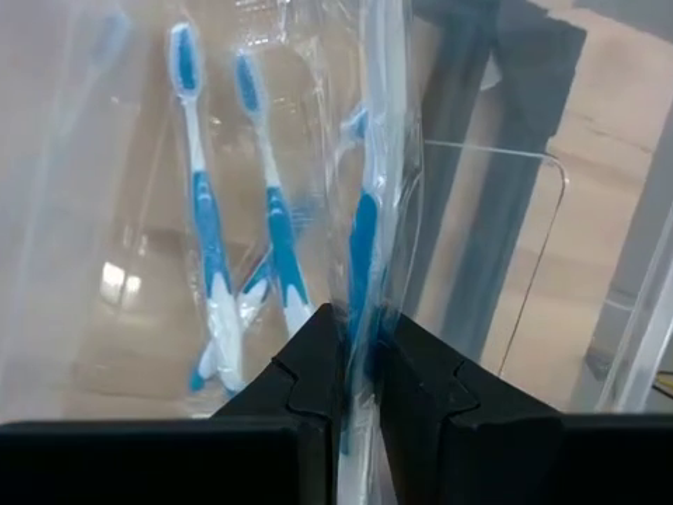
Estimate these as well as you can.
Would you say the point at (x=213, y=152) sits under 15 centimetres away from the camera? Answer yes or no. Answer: No.
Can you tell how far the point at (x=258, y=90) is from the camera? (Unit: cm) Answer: 21.8
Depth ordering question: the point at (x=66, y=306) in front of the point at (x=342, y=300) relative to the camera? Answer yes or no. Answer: No.
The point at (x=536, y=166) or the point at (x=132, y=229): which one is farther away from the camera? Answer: point at (x=536, y=166)
